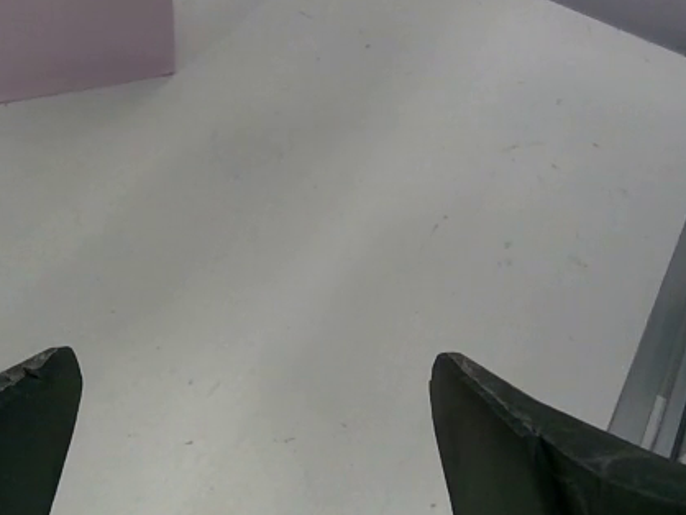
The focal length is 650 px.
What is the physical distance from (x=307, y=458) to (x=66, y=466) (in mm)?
133

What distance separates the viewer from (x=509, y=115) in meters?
0.572

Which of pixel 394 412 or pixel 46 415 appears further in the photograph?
pixel 394 412

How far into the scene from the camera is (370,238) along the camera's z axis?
464 mm

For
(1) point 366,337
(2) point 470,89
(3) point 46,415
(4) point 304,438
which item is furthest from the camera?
(2) point 470,89

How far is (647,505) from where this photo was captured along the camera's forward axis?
6.5 cm

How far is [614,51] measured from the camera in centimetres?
65.4

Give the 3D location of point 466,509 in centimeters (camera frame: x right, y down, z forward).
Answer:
(2.3, 4.8, 12.3)

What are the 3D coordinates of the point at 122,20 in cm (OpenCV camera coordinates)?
(-16.6, -17.9, 47.9)

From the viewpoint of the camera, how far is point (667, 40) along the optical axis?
71.2cm

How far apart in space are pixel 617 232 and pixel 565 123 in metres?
0.119

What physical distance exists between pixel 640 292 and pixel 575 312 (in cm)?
5.7

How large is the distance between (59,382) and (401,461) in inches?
10.65

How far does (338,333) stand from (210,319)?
8.2cm

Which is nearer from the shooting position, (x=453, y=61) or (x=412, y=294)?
(x=412, y=294)

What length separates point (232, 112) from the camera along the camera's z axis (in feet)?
1.705

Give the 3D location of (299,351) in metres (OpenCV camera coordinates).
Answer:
(-0.027, 0.059, 0.399)

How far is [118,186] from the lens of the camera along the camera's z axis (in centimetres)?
45.4

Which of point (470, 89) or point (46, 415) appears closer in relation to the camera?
point (46, 415)

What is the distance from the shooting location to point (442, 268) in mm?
459

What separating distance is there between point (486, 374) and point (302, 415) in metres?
0.261

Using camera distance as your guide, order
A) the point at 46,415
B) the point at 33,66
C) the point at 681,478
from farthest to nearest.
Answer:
the point at 33,66, the point at 46,415, the point at 681,478

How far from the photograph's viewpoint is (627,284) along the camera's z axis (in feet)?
1.568
